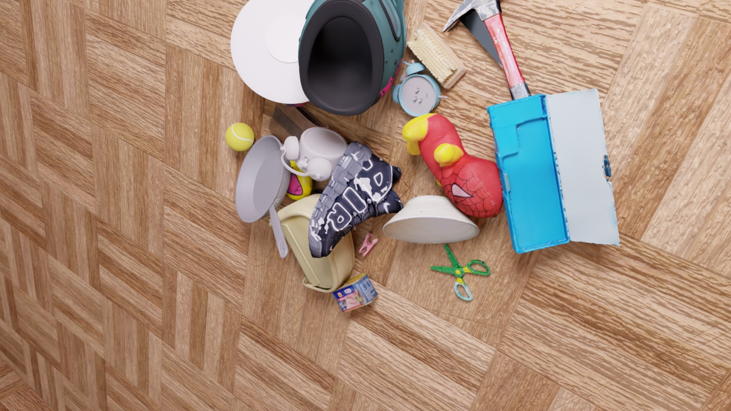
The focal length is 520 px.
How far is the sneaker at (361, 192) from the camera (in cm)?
100.4
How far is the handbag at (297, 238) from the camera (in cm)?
115.5
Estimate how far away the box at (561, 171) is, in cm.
81.9
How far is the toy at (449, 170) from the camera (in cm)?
90.7
